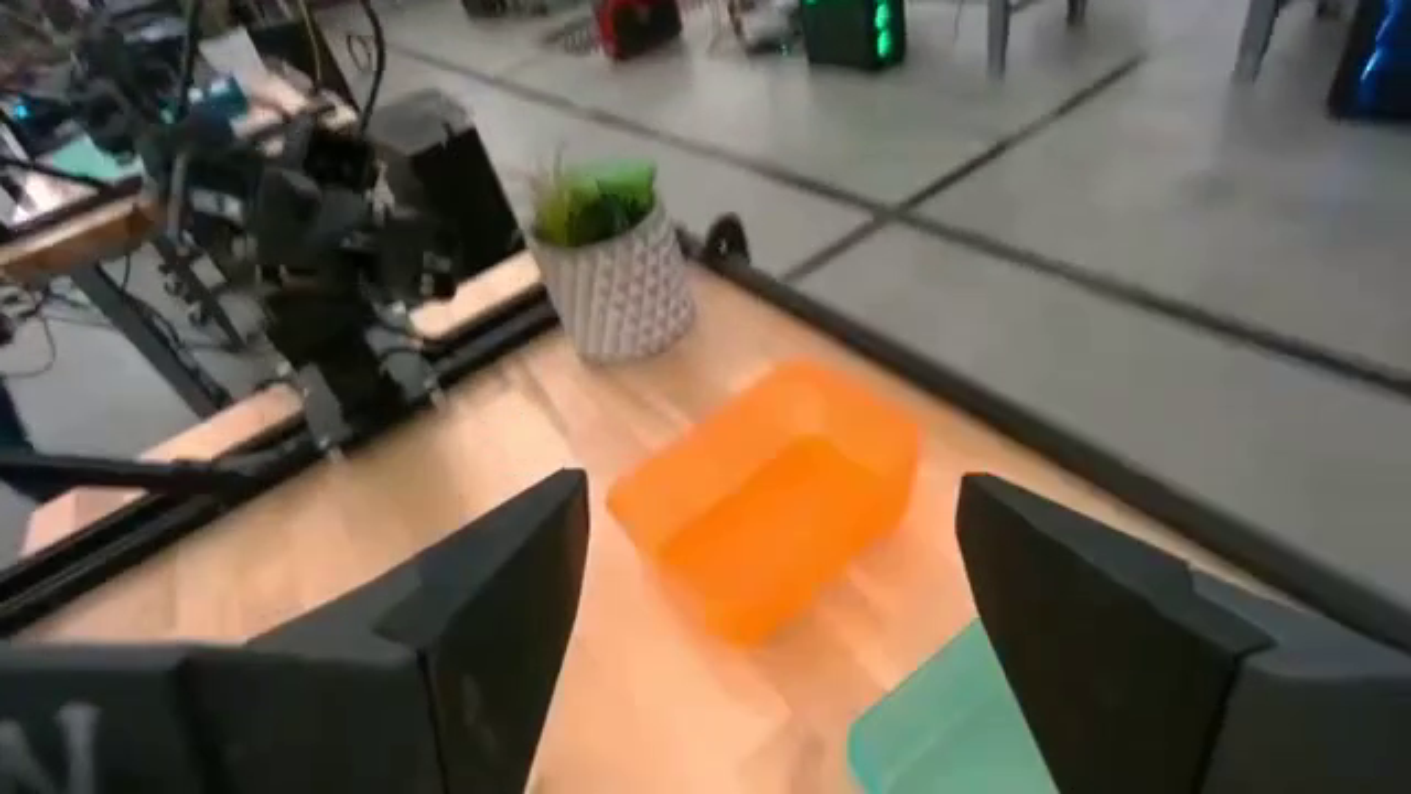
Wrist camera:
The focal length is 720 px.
Give me the width of the orange bin seen at (x=761, y=499), please.
1) 19.2cm 2) 28.3cm 3) 61.6cm 4) 41.7cm
1
Determine the distance from the teal bin seen at (x=942, y=739) to the orange bin seen at (x=761, y=499).
1) 5.7cm 2) 20.4cm 3) 10.8cm
2
checking depth order, the teal bin seen at (x=942, y=739) or the orange bin seen at (x=761, y=499) nearer the camera?
1) the orange bin 2) the teal bin
2
